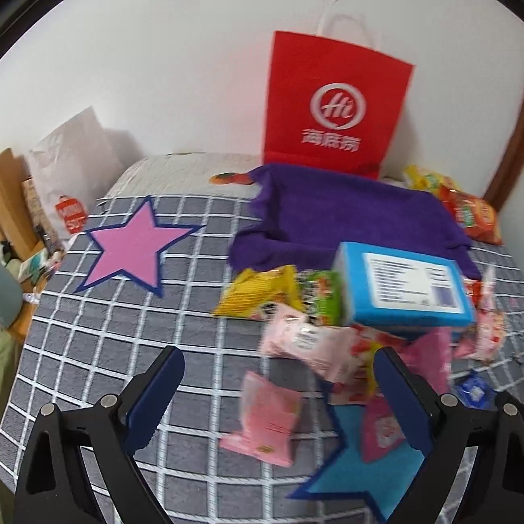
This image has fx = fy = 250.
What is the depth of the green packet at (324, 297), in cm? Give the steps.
Physical size ≈ 3.6 cm
Edges: (301, 299), (340, 296)
Apparent size = sqrt((340 - 301)^2 + (299 - 296)^2) = 39 px
Distance = focal length * physical size / apparent size = 250 * 3.6 / 39 = 23.1 cm
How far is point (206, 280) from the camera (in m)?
0.27
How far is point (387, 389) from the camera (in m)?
0.09
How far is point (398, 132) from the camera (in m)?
0.44
